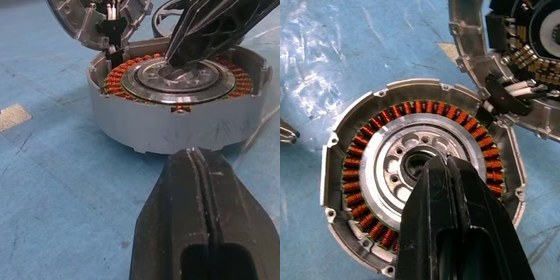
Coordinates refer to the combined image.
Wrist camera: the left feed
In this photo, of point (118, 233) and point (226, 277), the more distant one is point (118, 233).
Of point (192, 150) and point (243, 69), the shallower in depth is point (192, 150).
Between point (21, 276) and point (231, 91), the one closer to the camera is point (21, 276).
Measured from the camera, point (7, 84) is 8.8 inches away.
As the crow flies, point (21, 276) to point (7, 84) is 6.4 inches.
